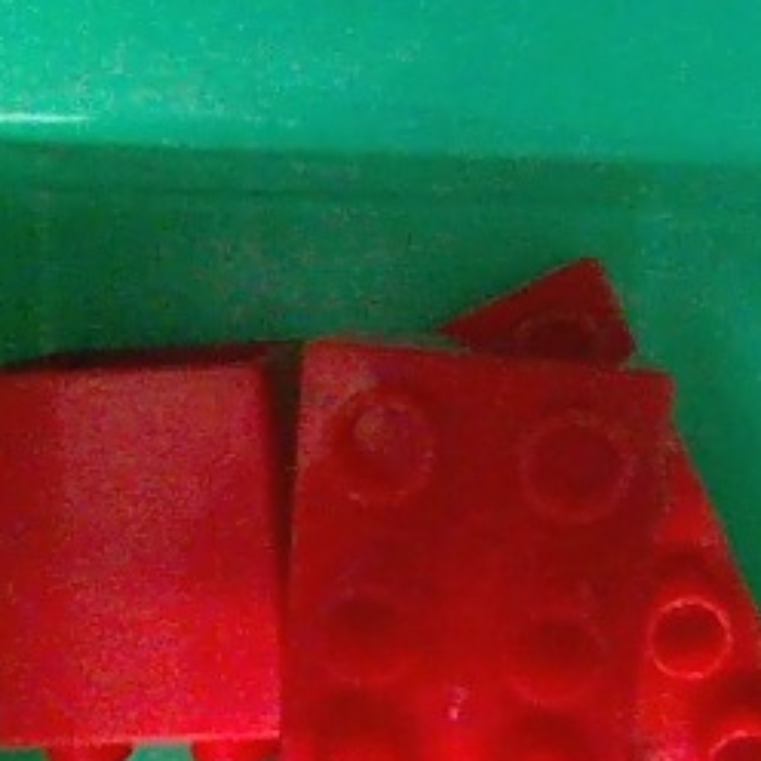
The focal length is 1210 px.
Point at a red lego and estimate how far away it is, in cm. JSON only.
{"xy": [477, 495], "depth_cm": 10.4}
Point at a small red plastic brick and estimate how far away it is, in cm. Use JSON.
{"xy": [115, 474], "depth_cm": 11.6}
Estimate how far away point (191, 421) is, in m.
0.12
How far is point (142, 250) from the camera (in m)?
0.14
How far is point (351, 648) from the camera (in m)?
0.11
